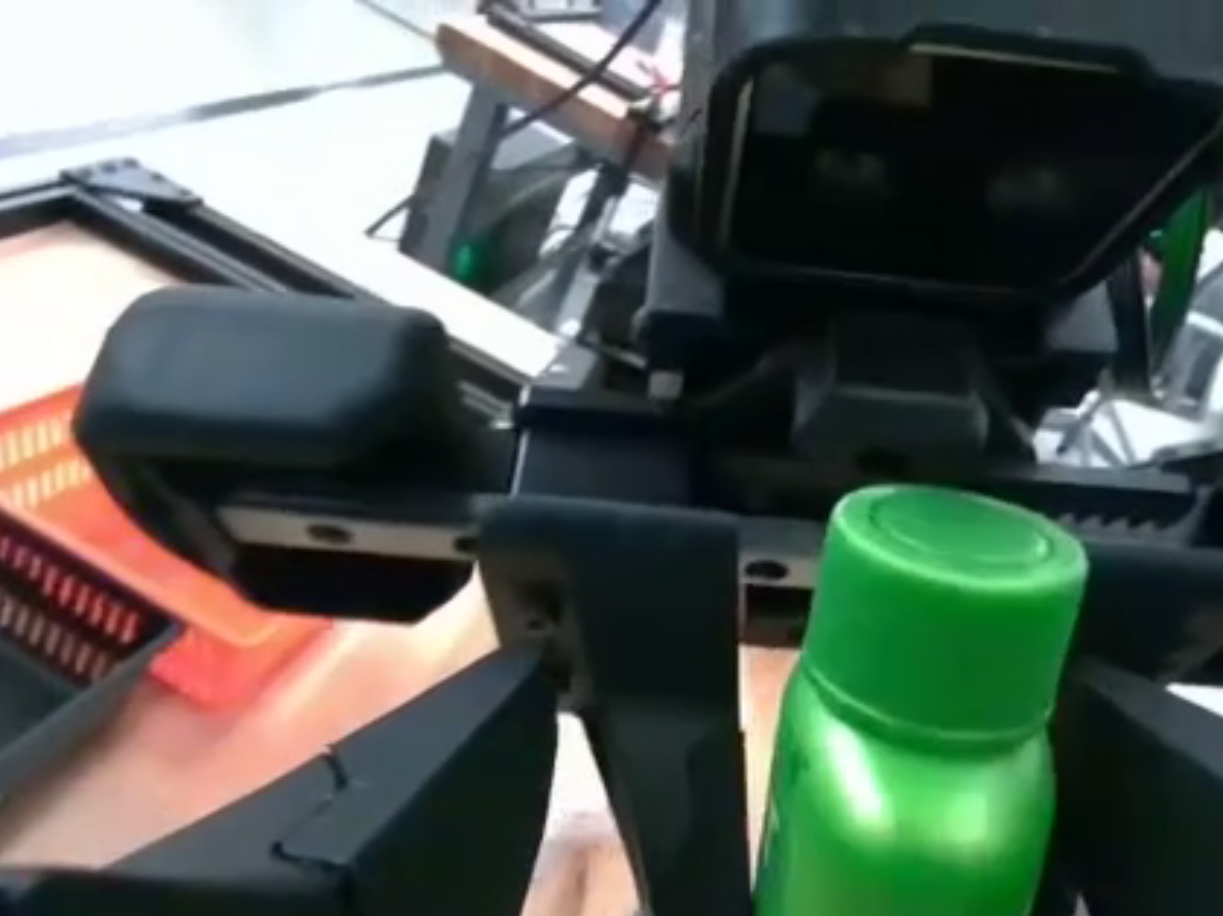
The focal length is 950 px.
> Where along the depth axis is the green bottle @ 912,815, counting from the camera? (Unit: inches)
The green bottle @ 912,815 sits about 2.8 in away.
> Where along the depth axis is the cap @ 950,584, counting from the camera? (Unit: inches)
The cap @ 950,584 sits about 2.8 in away.
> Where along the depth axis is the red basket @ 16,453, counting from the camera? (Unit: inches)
The red basket @ 16,453 sits about 15.6 in away.
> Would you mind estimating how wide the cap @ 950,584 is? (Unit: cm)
Around 2.0 cm across.
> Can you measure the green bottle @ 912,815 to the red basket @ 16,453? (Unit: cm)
I'd say 45.4 cm.
